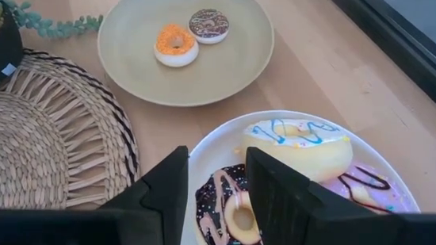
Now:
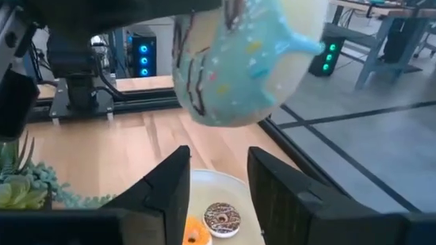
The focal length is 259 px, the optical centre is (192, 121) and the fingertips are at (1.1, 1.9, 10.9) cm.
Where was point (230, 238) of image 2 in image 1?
[217, 44]
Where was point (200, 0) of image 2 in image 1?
out of view
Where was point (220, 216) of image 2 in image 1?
[207, 23]
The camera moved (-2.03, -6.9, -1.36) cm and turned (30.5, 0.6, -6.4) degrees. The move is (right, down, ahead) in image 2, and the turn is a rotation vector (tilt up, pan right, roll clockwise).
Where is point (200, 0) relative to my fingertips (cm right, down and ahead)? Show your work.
Same point in image 1: out of view, so can't triangulate
Estimated depth ≈ 10.6 cm
Right of the camera = (x - centre x) * depth / focal length = (200 - 192) * 10.6 / 259 = 0.3 cm
Down from the camera = (y - centre y) * depth / focal length = (0 - 121) * 10.6 / 259 = -5.0 cm
Offset = (right, down, depth) - fingertips = (0.3, -5.0, 10.6) - (1.1, 1.9, 10.9) = (-0.8, -6.9, -0.3) cm
If I closed now, would that point be between the fingertips? no
